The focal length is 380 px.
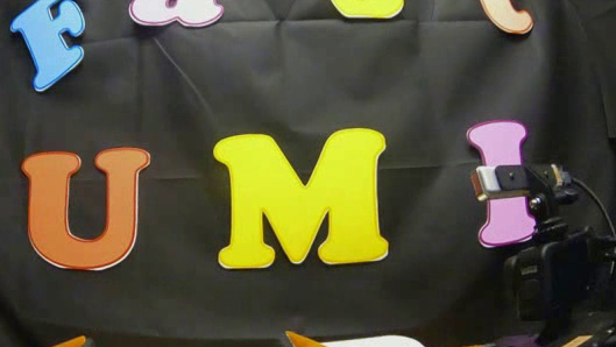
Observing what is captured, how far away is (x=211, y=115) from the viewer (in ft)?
2.294

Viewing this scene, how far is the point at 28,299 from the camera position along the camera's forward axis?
58.4 cm

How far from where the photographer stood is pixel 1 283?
1.909 ft

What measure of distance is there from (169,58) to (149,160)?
26.0 cm

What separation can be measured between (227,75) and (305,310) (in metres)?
0.544

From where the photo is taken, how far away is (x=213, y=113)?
70.1 cm

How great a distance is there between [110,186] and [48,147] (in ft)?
0.670

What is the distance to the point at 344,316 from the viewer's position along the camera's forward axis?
667 mm

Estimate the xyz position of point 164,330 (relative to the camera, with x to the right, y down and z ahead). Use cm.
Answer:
(-25.1, 33.9, 60.6)

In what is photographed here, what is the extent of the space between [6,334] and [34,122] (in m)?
0.591

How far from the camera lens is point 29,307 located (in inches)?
22.84

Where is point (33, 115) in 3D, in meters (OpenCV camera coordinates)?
(-0.629, -0.164, 0.688)

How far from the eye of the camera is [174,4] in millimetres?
766

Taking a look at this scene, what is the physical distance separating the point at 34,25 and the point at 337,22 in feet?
2.632

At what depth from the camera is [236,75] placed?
0.721 metres

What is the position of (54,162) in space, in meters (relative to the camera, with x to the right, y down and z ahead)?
(-0.526, -0.030, 0.649)

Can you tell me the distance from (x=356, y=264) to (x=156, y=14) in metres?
0.764

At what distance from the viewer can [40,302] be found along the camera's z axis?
586 millimetres
